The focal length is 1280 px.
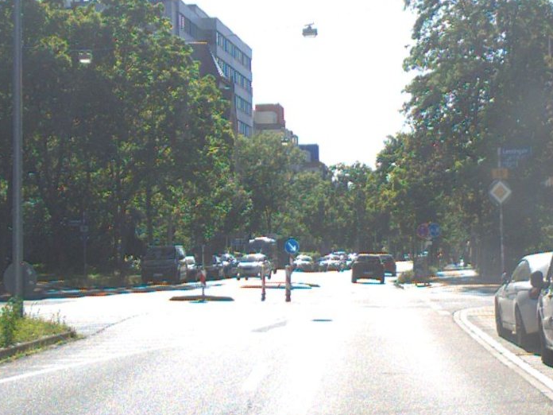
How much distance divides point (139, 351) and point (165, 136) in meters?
45.5

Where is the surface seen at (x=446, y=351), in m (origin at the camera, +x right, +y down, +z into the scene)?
(2.63, 2.11, 19.73)

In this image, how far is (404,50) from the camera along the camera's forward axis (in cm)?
7729

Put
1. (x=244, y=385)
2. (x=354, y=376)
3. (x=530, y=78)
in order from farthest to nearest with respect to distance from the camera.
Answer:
1. (x=530, y=78)
2. (x=354, y=376)
3. (x=244, y=385)

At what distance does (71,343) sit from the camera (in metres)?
21.0

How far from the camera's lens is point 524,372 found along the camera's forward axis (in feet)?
53.6

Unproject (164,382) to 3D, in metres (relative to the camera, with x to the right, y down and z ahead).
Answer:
(-1.31, 1.94, 15.02)

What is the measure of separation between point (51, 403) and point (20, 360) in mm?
5095

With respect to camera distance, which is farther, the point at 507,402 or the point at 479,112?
the point at 479,112

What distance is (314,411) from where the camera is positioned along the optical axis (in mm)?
12475

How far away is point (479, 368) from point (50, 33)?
45.9 meters

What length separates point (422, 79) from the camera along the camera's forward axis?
7515 cm

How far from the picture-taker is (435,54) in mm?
71742

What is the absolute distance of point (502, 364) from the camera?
1749cm

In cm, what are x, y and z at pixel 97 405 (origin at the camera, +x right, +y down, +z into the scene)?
(-176, 186, 1270)

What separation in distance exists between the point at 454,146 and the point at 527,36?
6.92 metres

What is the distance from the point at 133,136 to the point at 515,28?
70.7 ft

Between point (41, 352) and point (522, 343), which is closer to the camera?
point (41, 352)

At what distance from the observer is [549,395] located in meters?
13.8

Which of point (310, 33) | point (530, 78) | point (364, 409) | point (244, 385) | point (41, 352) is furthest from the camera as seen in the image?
point (530, 78)

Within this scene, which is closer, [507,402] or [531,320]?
[507,402]

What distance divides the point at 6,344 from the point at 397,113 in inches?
2476

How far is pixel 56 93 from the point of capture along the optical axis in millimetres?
58043
